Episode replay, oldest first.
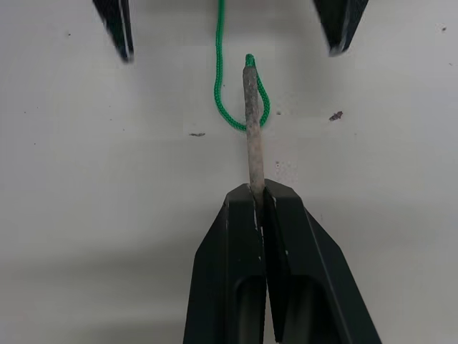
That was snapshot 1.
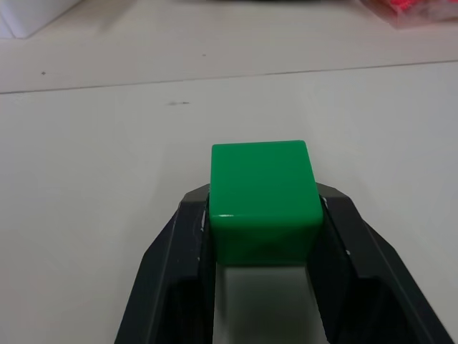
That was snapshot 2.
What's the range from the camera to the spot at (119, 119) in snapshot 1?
The depth of the spot at (119, 119) in snapshot 1 is 11.4cm.
